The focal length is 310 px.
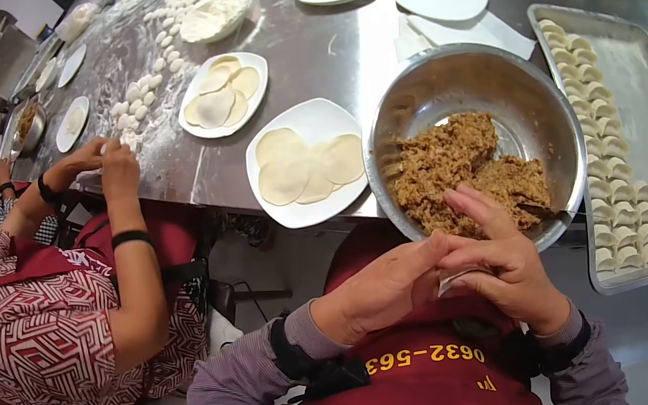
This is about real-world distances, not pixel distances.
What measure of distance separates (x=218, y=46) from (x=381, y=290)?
589 millimetres

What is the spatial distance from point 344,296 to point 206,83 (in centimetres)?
46.0

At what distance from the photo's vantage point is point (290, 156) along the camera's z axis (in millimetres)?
449

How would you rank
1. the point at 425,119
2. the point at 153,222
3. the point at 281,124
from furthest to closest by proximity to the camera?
1. the point at 153,222
2. the point at 281,124
3. the point at 425,119

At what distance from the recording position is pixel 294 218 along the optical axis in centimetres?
42.3

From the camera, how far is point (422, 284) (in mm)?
275

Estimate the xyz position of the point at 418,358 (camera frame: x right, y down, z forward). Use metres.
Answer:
(0.108, 0.182, 0.313)

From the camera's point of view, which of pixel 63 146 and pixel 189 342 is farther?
pixel 63 146

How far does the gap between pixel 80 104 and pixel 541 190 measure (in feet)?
3.493

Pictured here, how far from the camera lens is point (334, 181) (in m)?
0.428

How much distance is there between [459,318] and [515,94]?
1.059ft

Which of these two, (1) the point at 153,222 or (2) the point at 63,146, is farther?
(2) the point at 63,146

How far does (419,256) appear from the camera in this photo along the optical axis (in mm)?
232

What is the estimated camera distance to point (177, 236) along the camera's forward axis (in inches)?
21.46

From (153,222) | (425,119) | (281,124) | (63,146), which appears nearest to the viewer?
(425,119)

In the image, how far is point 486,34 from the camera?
0.424 m

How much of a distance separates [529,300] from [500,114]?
0.288m

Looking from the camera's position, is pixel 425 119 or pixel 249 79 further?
pixel 249 79

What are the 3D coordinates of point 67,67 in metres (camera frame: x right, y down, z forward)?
(-0.948, -0.469, 0.755)

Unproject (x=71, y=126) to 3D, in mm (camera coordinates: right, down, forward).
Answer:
(-721, -199, 641)

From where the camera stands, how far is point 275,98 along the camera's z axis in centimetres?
50.5

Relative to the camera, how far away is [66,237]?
2.659 ft

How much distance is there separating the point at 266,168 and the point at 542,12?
557 mm
